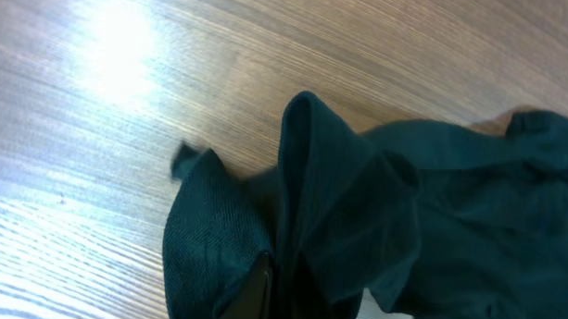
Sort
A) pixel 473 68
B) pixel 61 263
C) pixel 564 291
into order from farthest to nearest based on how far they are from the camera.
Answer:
pixel 564 291 > pixel 473 68 > pixel 61 263

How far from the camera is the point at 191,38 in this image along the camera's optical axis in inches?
11.49

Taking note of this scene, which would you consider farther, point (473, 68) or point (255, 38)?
point (473, 68)

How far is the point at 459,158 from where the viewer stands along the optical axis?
0.34 m

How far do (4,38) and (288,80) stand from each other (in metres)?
0.26

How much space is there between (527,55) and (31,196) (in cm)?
55.9

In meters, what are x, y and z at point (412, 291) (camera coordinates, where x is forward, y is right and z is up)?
(0.337, 0.145, -0.149)

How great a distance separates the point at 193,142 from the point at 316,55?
156mm

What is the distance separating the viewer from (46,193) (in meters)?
0.29

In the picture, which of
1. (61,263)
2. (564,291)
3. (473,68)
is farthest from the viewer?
(564,291)

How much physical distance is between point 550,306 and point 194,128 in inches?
18.90

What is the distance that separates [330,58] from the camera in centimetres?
31.6

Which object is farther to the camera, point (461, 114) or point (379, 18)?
point (461, 114)

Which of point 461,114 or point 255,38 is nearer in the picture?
point 255,38

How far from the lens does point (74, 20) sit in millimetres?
274

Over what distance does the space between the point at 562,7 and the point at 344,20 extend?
0.889 ft

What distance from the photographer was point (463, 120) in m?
0.35

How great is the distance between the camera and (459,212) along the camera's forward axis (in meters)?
0.34

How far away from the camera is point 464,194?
343mm

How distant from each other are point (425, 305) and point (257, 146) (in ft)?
0.86

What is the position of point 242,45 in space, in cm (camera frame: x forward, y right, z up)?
(30.0, -4.2, 11.4)

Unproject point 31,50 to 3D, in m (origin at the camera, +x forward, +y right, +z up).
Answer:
(0.272, -0.230, 0.100)

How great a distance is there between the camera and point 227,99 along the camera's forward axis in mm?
304
